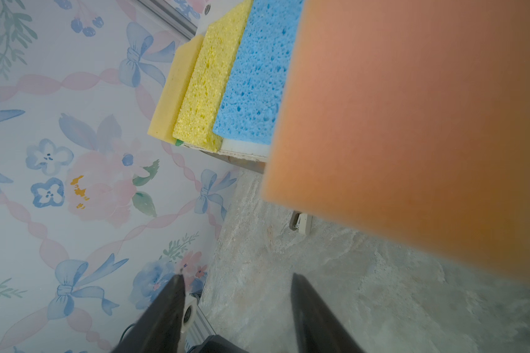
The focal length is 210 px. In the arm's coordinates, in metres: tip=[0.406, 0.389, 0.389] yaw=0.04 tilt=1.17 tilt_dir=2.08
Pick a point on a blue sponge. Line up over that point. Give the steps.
Blue sponge: at (245, 120)
Spot straight below the gripper: (412, 285)
Offset right in the picture ~ 0.006 m (measured parallel to the ground, though from here the point appears left of the landing spot)
Offset up in the picture ~ 0.090 m
Picture right, in the arm's axes = (cos(yaw), sin(yaw)) = (cos(0.04), sin(0.04)) = (0.999, 0.040)
Picture up, in the arm's axes = (-sin(yaw), cos(yaw)) = (-0.040, 0.999)
Move = offset right * picture right + offset up * picture up = 0.006 * (0.999, 0.040) + 0.090 * (-0.040, 0.999) = (0.002, 0.090) m
Goal = tip + move = (0.406, 0.389) + (0.002, 0.090) = (0.408, 0.479) m
Length of the move = sqrt(0.002**2 + 0.090**2) = 0.090 m
Lined up before the move (within 0.02 m)? 0.090 >= 0.02, so no
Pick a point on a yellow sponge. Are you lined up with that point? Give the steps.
Yellow sponge: at (194, 125)
Spot straight below the gripper: (412, 285)
Offset right in the picture ~ -0.056 m
Offset up in the picture ~ 0.121 m
Picture right, in the arm's axes = (cos(yaw), sin(yaw)) = (cos(0.04), sin(0.04)) = (0.999, 0.040)
Picture up, in the arm's axes = (-sin(yaw), cos(yaw)) = (-0.040, 0.999)
Move = offset right * picture right + offset up * picture up = -0.056 * (0.999, 0.040) + 0.121 * (-0.040, 0.999) = (-0.061, 0.119) m
Goal = tip + move = (0.406, 0.389) + (-0.061, 0.119) = (0.345, 0.508) m
Length of the move = sqrt((-0.061)**2 + 0.119**2) = 0.134 m
Lined up (within 0.02 m)? 0.134 >= 0.02, so no
